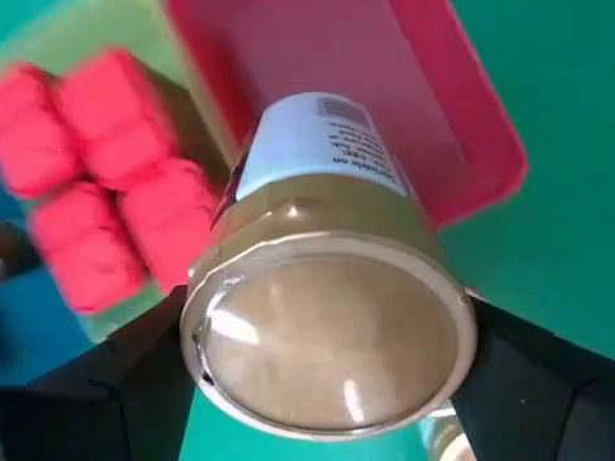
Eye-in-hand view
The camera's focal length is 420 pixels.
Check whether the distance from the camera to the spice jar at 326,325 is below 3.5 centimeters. No.
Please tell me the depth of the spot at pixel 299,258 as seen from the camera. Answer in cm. 7.4 centimeters.
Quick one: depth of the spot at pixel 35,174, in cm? 21.2 centimeters.
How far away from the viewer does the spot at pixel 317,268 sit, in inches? 2.9 inches.
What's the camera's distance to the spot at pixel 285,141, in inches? 4.2 inches.
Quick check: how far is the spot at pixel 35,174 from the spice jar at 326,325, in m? 0.206 meters.
